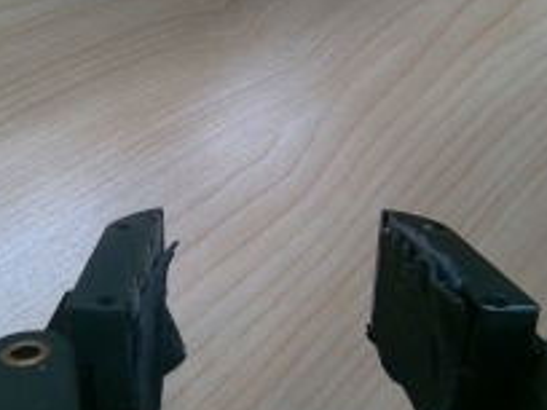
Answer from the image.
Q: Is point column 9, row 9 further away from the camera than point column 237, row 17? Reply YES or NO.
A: NO
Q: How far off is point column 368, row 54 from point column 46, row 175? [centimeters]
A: 13.4
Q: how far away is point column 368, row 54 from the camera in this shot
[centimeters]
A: 23.3
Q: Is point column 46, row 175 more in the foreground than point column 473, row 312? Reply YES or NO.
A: NO
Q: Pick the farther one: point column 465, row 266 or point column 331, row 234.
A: point column 331, row 234
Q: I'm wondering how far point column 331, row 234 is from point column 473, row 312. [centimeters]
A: 11.5
